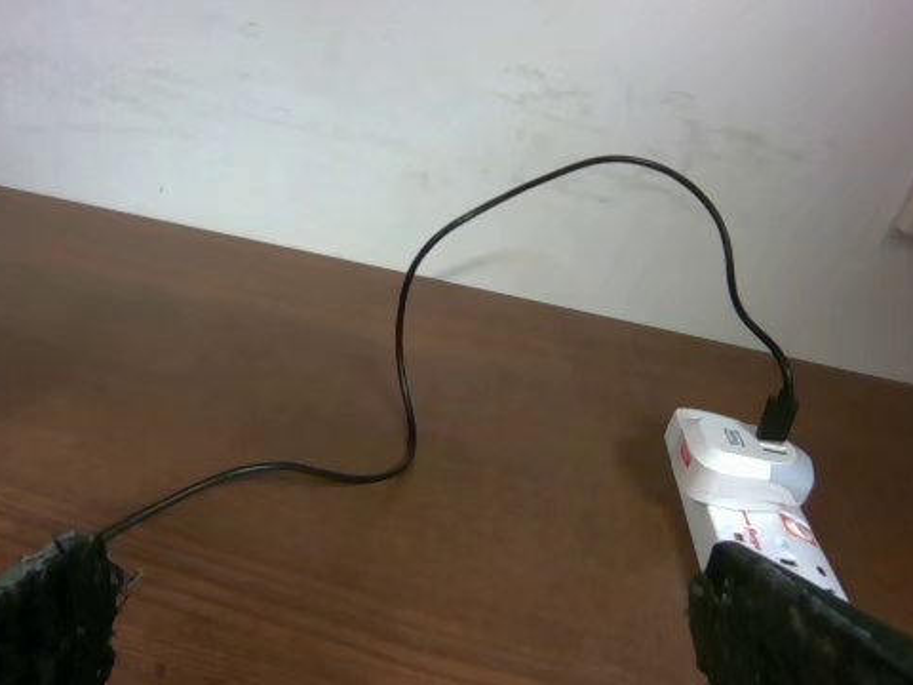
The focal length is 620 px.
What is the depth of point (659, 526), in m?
0.365
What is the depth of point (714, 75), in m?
0.518
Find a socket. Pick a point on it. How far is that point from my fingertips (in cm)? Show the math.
Where the fingertips would meet: pixel (409, 567), depth ≈ 9.5 cm
Socket: pixel (738, 484), depth ≈ 34.3 cm
Ahead = object depth − fingertip depth = 34.3 − 9.5 = 24.8 cm
Right of the fingertips ≈ 18.3 cm
Down from the fingertips ≈ 4.6 cm
Straight-line distance = √(ahead² + right² + down²) = √(24.8² + 18.3² + 4.6²) = 31.2 cm
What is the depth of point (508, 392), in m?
0.472
